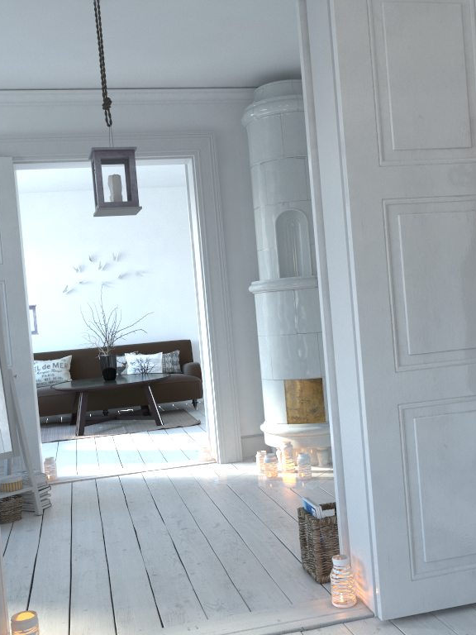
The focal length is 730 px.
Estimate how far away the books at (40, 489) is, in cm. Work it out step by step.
Endpoints: (18, 490), (51, 487)
True size ≈ 20.8 cm
Size in pixels = √((51 - 18)² + (490 - 487)²) = 33 px
Distance = focal length · true size / size in pixels = 730 · 20.8 / 33 = 460.1 cm
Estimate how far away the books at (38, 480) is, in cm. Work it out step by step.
Endpoints: (22, 480), (48, 480)
True size ≈ 16.3 cm
Size in pixels = 48 - 22 = 26 px
Distance = focal length · true size / size in pixels = 730 · 16.3 / 26 = 457.7 cm
